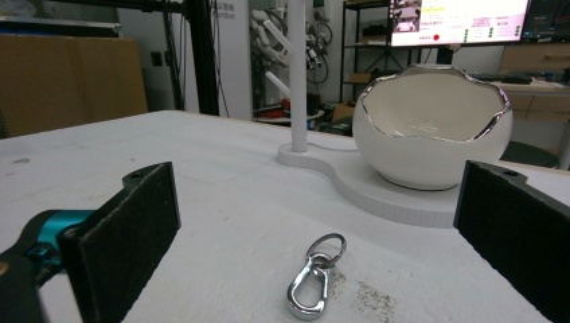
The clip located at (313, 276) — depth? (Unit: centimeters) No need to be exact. 18 centimeters.
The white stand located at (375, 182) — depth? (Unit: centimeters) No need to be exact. 29 centimeters.
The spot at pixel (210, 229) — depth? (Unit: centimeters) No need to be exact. 24 centimeters.
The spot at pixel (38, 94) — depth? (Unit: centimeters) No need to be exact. 156 centimeters.
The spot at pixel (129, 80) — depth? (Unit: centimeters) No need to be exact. 187 centimeters.
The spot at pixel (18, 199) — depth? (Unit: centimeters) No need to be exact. 30 centimeters.
